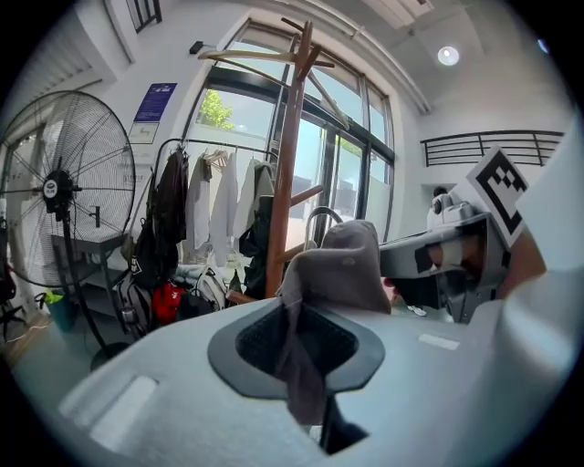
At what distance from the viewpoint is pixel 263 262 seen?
0.869 feet

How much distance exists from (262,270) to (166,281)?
1.117 metres

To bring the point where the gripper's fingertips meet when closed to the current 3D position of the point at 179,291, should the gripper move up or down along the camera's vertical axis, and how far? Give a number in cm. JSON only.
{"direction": "down", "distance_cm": 45.3}

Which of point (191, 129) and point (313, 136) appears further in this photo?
point (313, 136)

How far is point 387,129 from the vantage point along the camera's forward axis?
229.2 cm

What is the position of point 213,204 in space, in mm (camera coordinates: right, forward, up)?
(-473, 773, 176)

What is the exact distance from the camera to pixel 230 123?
3.974ft

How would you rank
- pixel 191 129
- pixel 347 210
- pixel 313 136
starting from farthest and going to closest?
1. pixel 347 210
2. pixel 313 136
3. pixel 191 129

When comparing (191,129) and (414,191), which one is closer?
(191,129)

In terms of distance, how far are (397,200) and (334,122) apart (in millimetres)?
1897

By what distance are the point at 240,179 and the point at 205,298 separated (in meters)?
1.012

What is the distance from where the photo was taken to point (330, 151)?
172.1 cm

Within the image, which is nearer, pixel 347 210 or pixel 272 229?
pixel 272 229

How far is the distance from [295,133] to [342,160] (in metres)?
1.978

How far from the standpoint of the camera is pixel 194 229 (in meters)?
0.881

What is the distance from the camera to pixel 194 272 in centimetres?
136.7

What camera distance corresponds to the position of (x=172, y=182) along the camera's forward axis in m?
0.652

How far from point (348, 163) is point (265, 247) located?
7.073ft

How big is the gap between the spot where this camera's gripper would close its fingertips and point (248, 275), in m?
0.208

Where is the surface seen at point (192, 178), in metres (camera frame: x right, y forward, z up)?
(-0.652, 0.759, 0.364)

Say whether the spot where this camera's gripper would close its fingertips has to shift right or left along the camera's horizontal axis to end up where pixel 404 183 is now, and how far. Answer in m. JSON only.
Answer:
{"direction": "right", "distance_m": 2.230}

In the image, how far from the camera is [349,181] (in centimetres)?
193.1

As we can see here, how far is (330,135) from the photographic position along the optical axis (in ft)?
5.507

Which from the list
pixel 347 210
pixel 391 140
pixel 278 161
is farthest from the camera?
pixel 391 140

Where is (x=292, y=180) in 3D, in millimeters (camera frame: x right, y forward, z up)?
(2, 239, 96)

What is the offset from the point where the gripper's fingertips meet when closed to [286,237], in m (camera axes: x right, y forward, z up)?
(-0.017, 0.138, 0.046)

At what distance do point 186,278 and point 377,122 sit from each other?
4.101 metres
